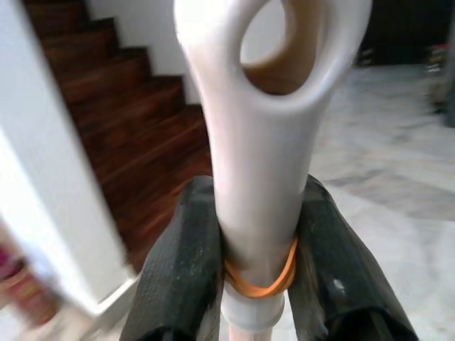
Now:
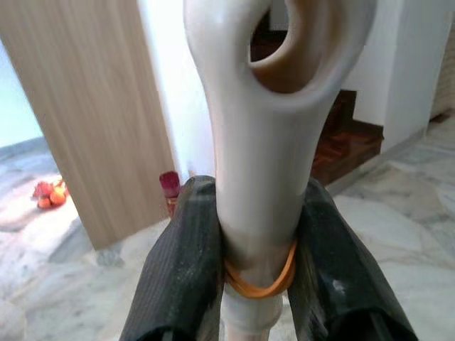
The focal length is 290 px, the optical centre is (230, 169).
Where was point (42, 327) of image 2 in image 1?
out of view
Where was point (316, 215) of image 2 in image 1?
on the gripper
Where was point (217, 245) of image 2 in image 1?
on the gripper
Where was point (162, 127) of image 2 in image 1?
out of view
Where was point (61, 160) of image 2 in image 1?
out of view
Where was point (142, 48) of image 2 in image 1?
out of view
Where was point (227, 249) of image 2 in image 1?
on the gripper
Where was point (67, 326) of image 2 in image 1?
out of view
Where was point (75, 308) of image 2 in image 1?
out of view
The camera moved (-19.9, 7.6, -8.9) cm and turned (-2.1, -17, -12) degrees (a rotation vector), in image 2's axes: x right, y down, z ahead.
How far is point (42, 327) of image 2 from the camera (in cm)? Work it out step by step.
In image 1: out of view, so can't triangulate
Depth ≈ 97.8 cm
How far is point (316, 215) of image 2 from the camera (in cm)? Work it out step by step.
In image 1: it moves with the camera, so can't triangulate
Depth ≈ 6.2 cm
